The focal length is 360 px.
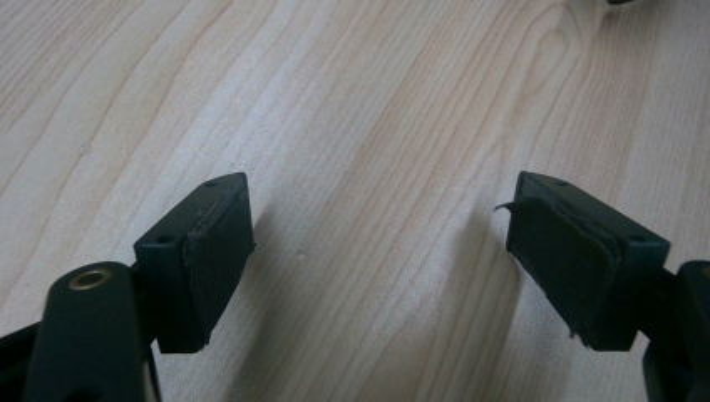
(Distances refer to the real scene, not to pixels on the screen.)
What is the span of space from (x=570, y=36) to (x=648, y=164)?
5.4cm

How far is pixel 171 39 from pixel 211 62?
1.8cm

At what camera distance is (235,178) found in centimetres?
8.7

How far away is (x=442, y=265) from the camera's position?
10.2cm

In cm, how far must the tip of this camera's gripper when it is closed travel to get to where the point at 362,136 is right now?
2.4

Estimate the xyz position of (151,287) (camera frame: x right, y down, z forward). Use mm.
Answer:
(-35, 15, 63)

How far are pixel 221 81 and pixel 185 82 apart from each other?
0.01 m

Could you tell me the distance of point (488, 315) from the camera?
0.10 metres

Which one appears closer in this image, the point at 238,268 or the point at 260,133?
the point at 238,268

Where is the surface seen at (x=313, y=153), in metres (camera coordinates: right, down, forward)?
(-0.013, -0.015, 0.113)

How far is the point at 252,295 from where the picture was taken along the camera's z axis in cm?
9.8

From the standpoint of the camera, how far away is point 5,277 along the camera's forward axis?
0.10 meters

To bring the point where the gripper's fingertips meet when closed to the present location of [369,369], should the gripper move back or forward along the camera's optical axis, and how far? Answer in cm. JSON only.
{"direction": "back", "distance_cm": 1.9}

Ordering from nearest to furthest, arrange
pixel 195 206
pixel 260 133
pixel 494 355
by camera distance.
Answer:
pixel 195 206 < pixel 494 355 < pixel 260 133

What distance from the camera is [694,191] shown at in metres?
0.11

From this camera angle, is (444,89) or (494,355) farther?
(444,89)

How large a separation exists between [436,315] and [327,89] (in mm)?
78

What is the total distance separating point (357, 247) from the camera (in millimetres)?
103

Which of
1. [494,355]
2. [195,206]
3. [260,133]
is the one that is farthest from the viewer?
[260,133]

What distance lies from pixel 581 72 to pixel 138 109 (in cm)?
15.0

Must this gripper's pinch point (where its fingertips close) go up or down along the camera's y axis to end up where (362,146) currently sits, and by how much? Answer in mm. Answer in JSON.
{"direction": "up", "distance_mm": 19}

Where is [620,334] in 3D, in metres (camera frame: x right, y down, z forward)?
(0.049, 0.024, 0.066)

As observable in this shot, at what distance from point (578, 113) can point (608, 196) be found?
0.098 ft

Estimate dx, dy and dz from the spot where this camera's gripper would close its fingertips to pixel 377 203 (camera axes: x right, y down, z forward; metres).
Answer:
(-0.003, -0.001, -0.004)

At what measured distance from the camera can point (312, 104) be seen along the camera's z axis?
0.390 feet

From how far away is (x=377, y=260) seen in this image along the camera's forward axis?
10.2 cm
